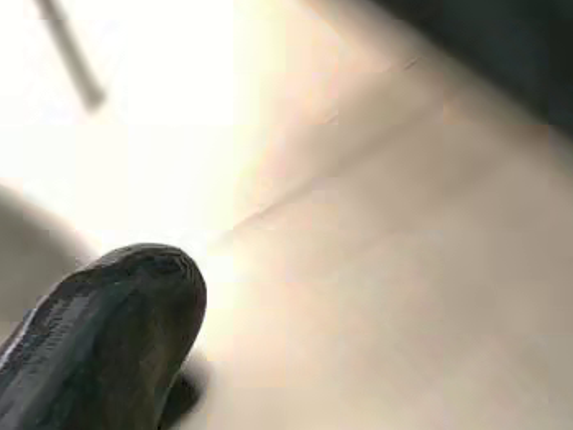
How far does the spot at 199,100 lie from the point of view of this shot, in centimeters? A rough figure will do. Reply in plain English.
The spot at 199,100 sits 85 centimeters from the camera.

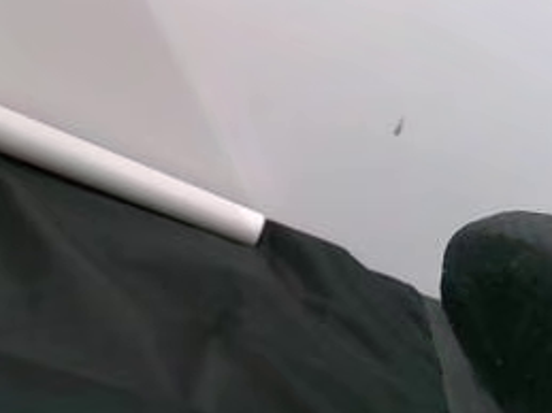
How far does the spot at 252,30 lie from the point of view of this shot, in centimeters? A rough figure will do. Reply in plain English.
The spot at 252,30 sits 60 centimeters from the camera.

